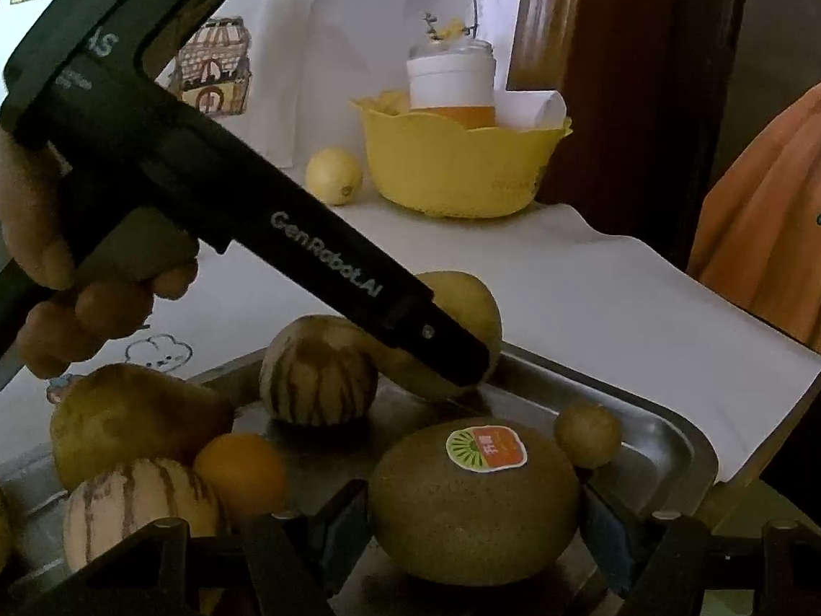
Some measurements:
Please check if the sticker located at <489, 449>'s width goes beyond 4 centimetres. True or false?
False.
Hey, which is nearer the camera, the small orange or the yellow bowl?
The small orange.
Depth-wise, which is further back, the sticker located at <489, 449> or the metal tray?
The metal tray.
